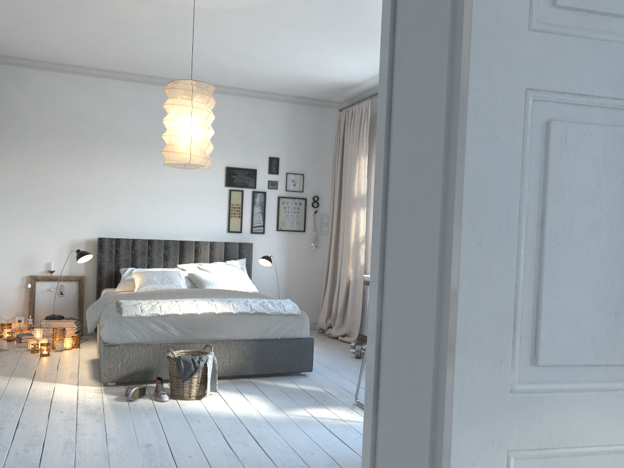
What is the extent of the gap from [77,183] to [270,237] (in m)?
2.20

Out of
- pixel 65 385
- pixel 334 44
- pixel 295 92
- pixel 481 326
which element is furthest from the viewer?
pixel 295 92

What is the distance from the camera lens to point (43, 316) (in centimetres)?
598

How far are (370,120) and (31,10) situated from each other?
11.6 feet

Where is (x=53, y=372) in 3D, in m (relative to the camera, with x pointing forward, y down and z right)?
(4.52, 1.10, -2.05)

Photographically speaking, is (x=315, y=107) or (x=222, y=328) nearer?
(x=222, y=328)

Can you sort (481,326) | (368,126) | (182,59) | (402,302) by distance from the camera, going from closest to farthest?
(481,326), (402,302), (182,59), (368,126)

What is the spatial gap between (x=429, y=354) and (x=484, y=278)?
20cm

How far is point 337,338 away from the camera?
6.52 m

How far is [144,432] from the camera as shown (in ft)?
10.8

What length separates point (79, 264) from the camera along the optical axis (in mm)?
6105

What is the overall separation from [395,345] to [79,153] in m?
5.57

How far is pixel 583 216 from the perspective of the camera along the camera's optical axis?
1.16m

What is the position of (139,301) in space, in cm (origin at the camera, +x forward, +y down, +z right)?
(449, 53, -135)

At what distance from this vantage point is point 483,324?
1.11 m

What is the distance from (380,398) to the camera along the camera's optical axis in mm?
1402

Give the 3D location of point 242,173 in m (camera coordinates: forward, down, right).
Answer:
(6.73, -0.71, -0.82)

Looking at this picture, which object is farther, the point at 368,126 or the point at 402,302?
the point at 368,126

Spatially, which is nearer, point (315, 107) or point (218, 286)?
point (218, 286)

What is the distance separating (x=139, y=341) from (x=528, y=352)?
3581mm

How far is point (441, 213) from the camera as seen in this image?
1.17 metres

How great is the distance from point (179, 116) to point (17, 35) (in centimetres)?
253

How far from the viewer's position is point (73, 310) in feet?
20.0
